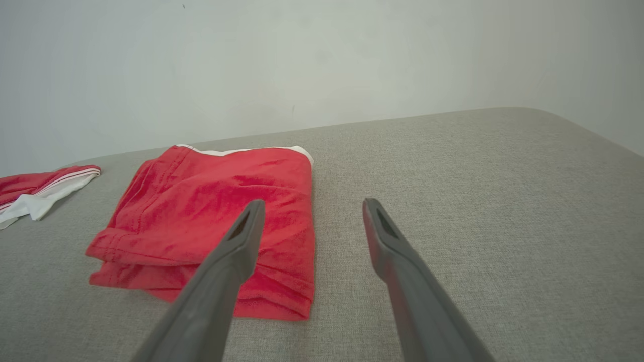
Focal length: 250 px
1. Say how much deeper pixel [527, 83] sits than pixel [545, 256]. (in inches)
14.2 inches
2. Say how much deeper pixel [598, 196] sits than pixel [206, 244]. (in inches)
1.6 inches
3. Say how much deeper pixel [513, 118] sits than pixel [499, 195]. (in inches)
5.6 inches
